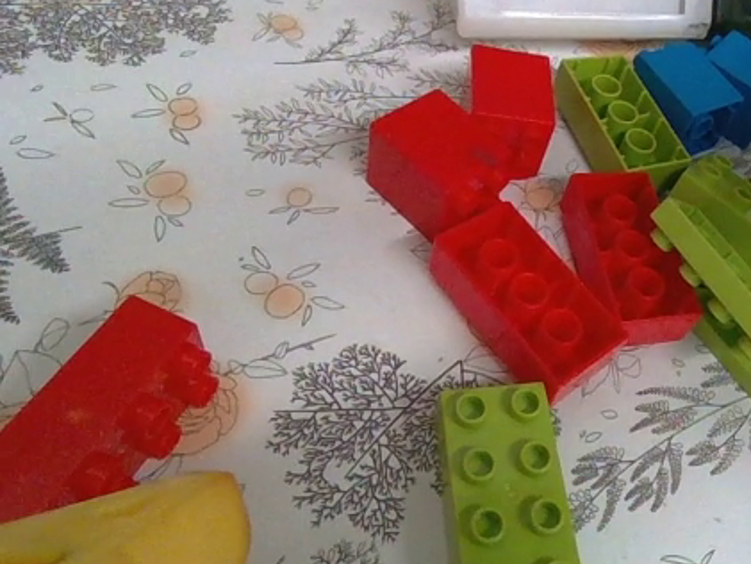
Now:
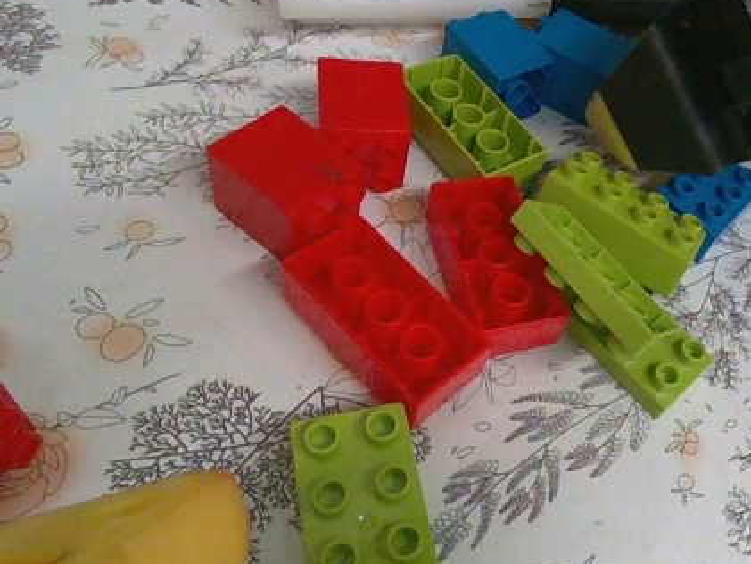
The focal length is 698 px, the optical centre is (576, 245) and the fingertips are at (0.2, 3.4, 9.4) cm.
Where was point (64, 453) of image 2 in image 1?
[235, 398]
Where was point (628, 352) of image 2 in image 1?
out of view
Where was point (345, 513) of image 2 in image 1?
[492, 481]
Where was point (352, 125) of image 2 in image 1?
[500, 113]
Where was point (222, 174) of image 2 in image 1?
[381, 150]
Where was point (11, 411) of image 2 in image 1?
[203, 354]
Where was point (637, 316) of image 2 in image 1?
out of view
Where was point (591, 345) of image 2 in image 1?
[715, 345]
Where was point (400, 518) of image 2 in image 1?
[542, 493]
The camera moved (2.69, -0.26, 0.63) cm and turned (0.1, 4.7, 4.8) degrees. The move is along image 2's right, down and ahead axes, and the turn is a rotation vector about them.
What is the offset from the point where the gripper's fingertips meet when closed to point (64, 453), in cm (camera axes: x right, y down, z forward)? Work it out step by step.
Same point in image 1: (235, 398)
Lens distortion: small
Without the rotation = (235, 398) rotated by (-0.1, -4.7, -4.8) degrees = (176, 438)
Shift in x = 176 − 64 = 112 px
Pixels from centre = 176 − 576 = -400 px
Depth = (focal length × move right − pixels from centre × move ahead) ÷ shift = (698 × 2.69 − (-400) × 0.63) ÷ 112 = (1877.62 − (-252)) ÷ 112 = 2129.62 ÷ 112 = 19.0 cm
Right of the camera ≈ -14.2 cm
Down from the camera ≈ 5.7 cm
Offset = (right, down, depth) − fingertips = (-14.2, 5.7, 19.0) − (0.2, 3.4, 9.4) = (-14.4, 2.3, 9.6) cm
Between the fingers? no
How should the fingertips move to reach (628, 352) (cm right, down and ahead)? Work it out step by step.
Same point in image 1: out of view, so can't triangulate
Depth ≈ 21.8 cm
Right of the camera = (x − centre x) × depth ÷ focal length = (628 − 576) × 21.8 ÷ 698 = 1.6 cm
Down from the camera = (y − centre y) × depth ÷ focal length = (352 − 245) × 21.8 ÷ 698 = 3.3 cm
Offset = (right, down, depth) − fingertips = (1.6, 3.3, 21.8) − (0.2, 3.4, 9.4) = (1.4, -0.1, 12.4) cm
Between the fingers? no
